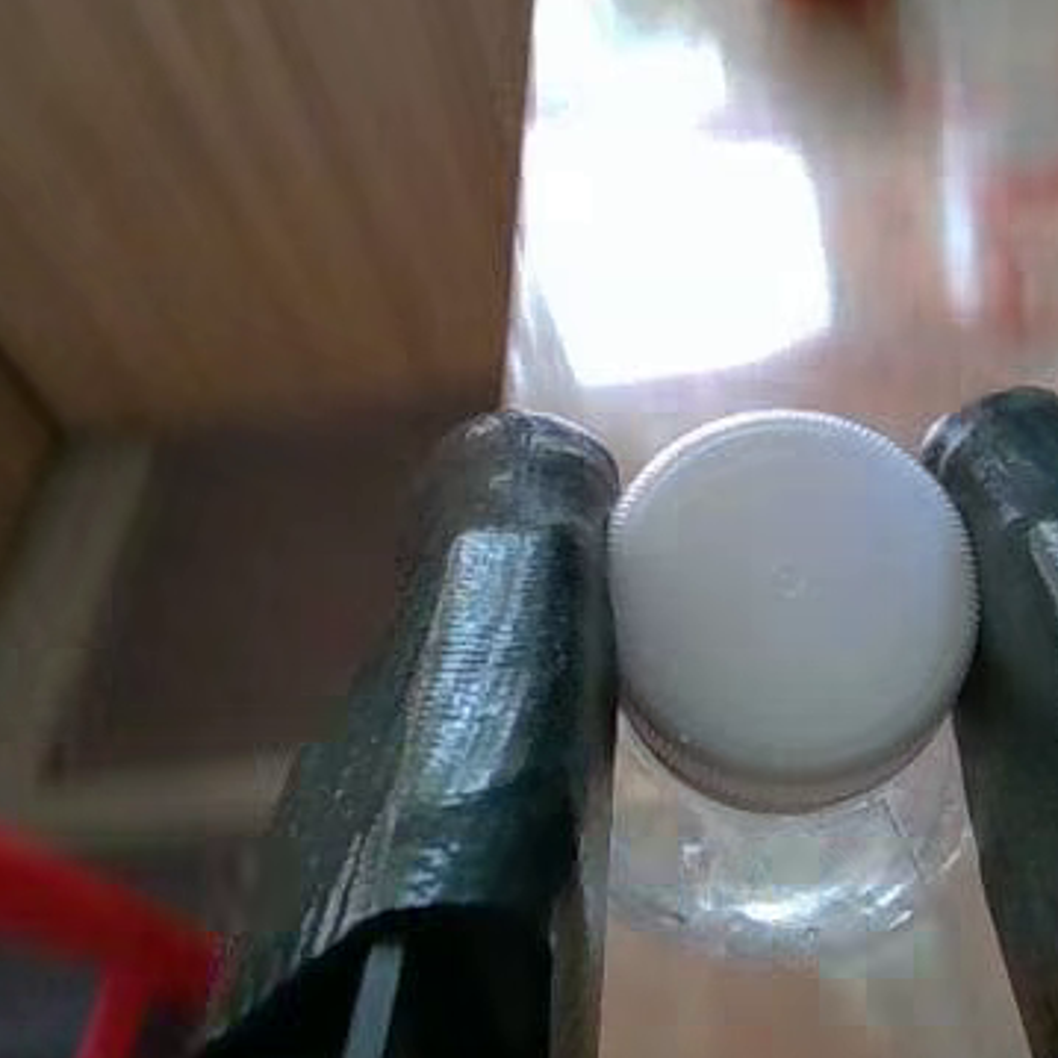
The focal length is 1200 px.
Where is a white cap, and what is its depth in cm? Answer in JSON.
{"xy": [791, 561], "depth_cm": 8.5}
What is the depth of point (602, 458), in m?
0.09
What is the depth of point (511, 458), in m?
0.09
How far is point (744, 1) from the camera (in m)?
0.55
